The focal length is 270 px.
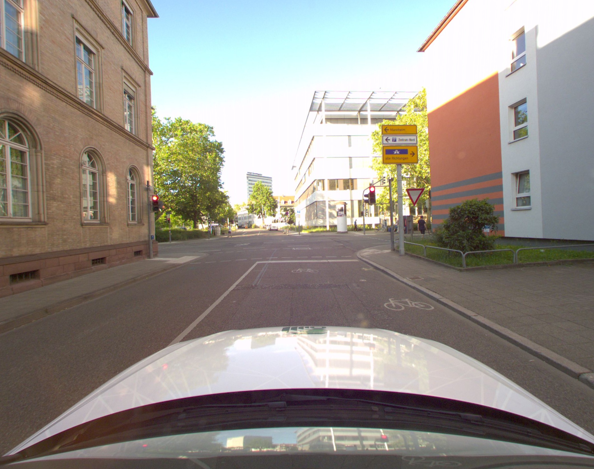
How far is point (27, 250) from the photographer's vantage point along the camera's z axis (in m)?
7.39

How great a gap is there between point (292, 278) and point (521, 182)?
10.6m

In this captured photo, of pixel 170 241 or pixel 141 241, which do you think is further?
pixel 170 241

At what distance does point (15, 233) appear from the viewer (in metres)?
7.11

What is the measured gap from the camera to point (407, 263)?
9.48m

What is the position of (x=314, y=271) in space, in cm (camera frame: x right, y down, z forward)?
(60, 118, 884)

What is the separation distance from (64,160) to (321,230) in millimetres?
33878

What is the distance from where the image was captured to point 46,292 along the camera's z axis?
7074mm

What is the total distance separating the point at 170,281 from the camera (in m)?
8.44

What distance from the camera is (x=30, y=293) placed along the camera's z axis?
6.98 metres

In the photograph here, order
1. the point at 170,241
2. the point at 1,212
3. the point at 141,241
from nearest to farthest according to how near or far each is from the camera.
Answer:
1. the point at 1,212
2. the point at 141,241
3. the point at 170,241

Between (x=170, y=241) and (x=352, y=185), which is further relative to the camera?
(x=352, y=185)

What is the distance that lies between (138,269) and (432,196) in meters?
16.3

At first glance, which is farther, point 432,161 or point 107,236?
point 432,161

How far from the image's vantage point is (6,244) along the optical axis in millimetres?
6856

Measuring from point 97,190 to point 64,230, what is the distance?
263 centimetres

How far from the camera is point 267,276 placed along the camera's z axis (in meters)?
8.18

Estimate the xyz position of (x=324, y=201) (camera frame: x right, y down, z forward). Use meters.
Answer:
(4.84, -5.71, 46.99)

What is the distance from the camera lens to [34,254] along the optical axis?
7578 millimetres

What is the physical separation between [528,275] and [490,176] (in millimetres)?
7533

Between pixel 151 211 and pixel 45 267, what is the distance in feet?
21.7

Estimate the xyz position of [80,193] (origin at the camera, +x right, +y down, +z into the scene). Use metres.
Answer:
(-7.42, -1.39, 9.43)

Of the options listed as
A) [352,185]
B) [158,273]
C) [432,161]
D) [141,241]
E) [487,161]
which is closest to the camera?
[158,273]
